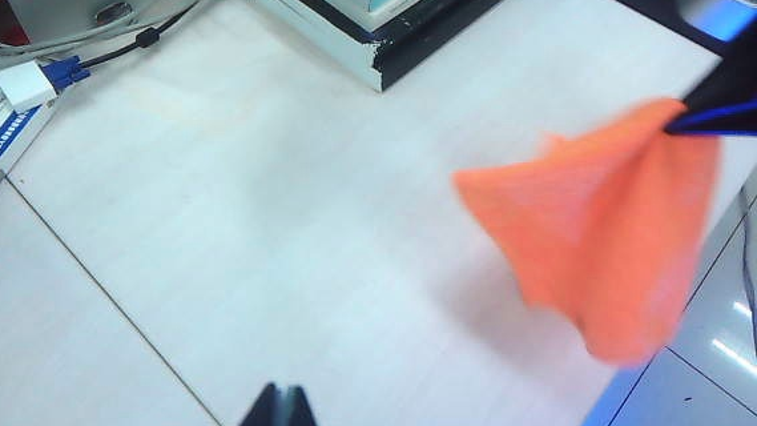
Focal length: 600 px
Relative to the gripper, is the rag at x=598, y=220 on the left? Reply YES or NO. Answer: NO
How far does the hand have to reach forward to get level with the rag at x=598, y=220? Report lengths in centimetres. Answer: 24.9 centimetres
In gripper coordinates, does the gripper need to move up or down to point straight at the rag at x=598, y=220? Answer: down
